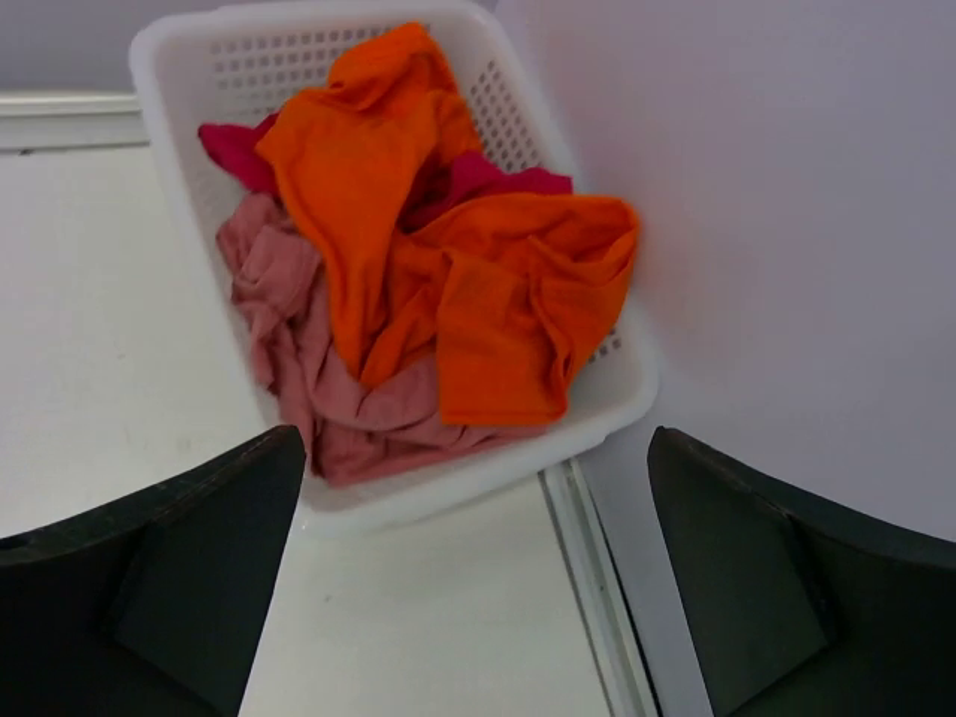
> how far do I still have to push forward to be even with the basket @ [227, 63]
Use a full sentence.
Projected onto the approach axis, the distance from the fingertips to the basket @ [227, 63] comes to 32.0 cm.
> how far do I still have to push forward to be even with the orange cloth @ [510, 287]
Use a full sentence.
Projected onto the approach axis, the distance from the fingertips to the orange cloth @ [510, 287] comes to 19.9 cm.
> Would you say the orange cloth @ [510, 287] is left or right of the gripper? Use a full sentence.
With respect to the fingers, the orange cloth @ [510, 287] is located on the right.
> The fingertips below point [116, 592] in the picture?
No.
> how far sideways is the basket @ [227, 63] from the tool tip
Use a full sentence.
Lining my fingers up with the basket @ [227, 63] takes a sideways move of 16.6 cm to the left.
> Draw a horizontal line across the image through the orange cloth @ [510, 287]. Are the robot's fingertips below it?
Yes.
